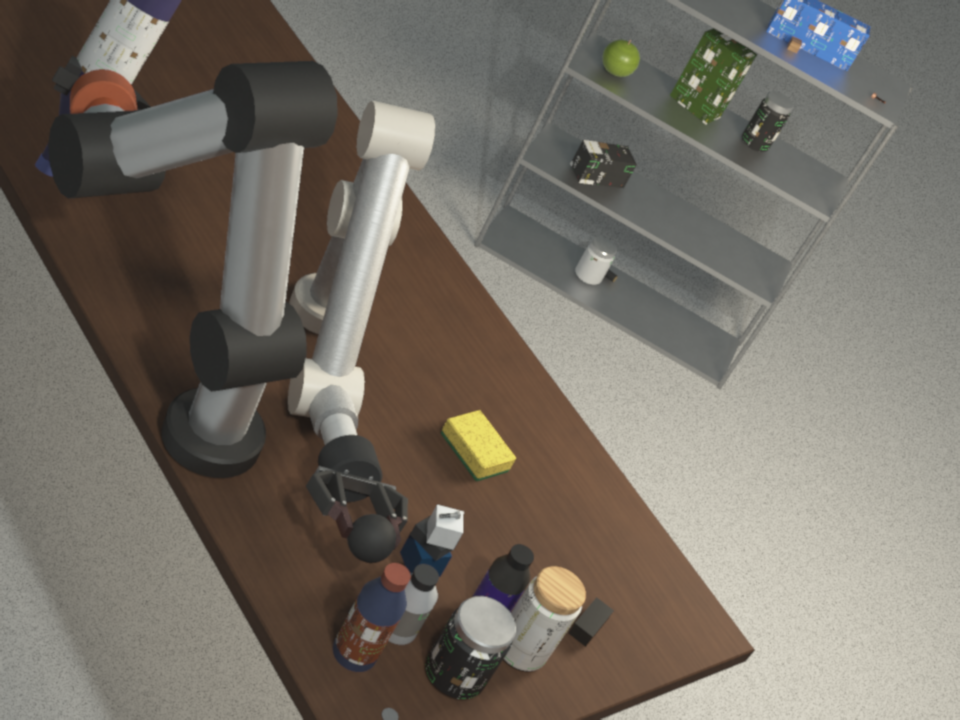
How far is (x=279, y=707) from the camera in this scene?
2.616 m

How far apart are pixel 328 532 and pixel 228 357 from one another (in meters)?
0.277

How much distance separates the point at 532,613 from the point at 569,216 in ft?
6.739

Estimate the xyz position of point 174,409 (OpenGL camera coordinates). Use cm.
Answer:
(-37.5, -6.1, -201.6)

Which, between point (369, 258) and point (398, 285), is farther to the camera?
point (398, 285)

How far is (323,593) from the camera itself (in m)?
1.947

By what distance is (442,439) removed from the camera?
2.204 metres

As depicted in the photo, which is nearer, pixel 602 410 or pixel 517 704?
pixel 517 704

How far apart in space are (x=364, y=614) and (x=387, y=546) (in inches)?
3.79

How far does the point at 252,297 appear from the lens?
1.873 metres

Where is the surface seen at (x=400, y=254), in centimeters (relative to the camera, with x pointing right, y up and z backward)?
(-11.8, 15.7, -244.6)

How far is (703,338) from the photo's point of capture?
3699 millimetres

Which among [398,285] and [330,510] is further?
[398,285]

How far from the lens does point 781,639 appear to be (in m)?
3.139

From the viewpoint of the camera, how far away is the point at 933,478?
12.044 ft

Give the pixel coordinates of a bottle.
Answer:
(416, 603)

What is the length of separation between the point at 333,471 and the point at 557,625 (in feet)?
1.055

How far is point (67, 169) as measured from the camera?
6.143 ft

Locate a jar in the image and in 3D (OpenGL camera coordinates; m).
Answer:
(471, 647), at (-0.010, -0.323, -1.848)
